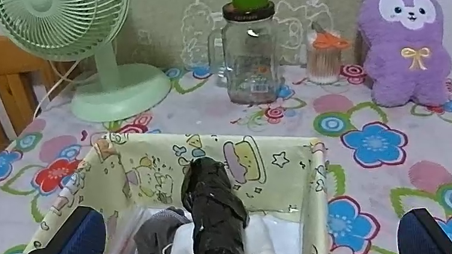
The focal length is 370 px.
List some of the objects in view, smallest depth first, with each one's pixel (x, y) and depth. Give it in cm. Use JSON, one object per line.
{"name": "glass jar", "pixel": [244, 51], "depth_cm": 49.3}
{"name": "toothpick container", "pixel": [324, 50], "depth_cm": 54.2}

